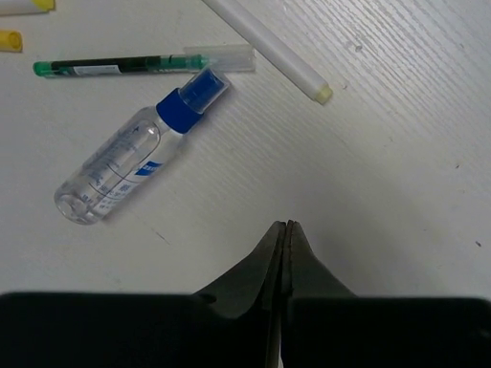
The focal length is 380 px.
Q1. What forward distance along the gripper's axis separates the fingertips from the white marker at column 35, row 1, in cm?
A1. 14.6 cm

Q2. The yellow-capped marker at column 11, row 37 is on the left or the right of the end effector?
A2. Left

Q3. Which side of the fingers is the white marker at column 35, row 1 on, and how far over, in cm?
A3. 15.5 cm to the left

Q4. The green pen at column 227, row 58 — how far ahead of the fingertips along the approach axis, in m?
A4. 0.120 m

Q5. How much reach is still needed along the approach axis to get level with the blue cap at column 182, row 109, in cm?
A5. 8.7 cm

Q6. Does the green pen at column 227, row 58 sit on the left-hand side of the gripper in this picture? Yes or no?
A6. Yes

